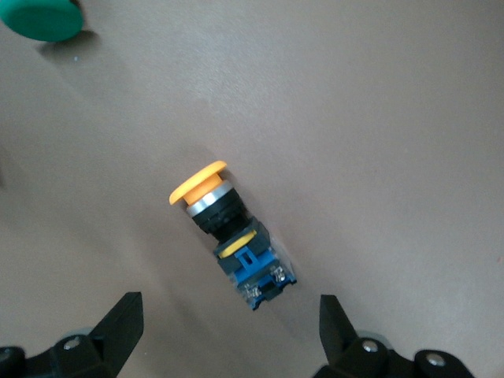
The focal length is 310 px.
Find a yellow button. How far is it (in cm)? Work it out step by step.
Pixel: (228, 240)
Edge pixels: (193, 176), (275, 295)
Size in pixels = sqrt((275 - 193)^2 + (295 - 176)^2) = 145 px
True size: about 7.8 cm
Distance from the camera = focal length * true size / size in pixels = 310 * 7.8 / 145 = 16.7 cm
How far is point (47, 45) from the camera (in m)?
0.186
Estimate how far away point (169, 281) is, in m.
0.199
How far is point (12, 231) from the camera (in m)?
0.196
